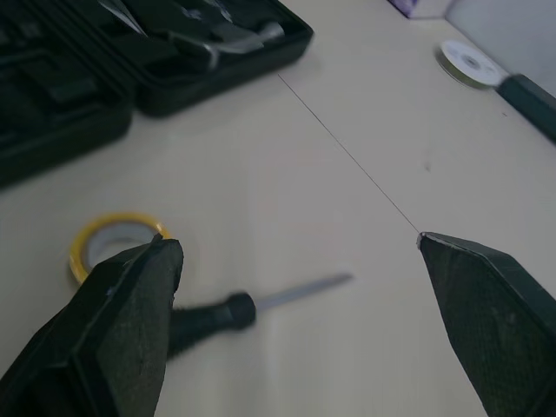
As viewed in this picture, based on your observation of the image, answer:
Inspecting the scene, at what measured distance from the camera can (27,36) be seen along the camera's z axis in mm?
217

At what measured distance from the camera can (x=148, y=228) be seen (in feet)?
0.60

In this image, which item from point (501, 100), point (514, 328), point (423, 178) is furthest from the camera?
point (501, 100)

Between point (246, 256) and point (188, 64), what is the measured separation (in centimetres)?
15.3

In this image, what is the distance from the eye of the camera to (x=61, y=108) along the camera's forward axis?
19.7 cm

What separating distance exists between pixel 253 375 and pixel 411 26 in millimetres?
558

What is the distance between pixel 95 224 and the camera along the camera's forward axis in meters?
0.18

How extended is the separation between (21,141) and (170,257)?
145 millimetres

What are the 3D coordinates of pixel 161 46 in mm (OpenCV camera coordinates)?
(-86, -120, 257)

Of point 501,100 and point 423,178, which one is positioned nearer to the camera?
point 423,178

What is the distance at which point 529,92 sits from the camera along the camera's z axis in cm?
51.0

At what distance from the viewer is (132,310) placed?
0.213ft

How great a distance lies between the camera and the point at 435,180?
12.67 inches

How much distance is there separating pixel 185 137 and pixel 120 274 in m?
0.19

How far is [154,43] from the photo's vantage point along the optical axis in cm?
25.6

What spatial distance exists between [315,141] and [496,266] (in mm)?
237

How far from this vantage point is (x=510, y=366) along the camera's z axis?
0.206ft

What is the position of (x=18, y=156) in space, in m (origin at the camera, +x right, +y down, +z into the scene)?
(-0.133, -0.026, 0.179)

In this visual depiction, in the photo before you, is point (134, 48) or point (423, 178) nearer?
point (134, 48)

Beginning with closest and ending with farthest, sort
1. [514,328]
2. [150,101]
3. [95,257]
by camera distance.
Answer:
[514,328] < [95,257] < [150,101]

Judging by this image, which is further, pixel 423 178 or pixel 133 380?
pixel 423 178

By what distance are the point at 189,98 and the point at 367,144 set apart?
6.36 inches

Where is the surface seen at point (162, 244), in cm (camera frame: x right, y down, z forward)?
(-2.9, 0.9, 8.8)
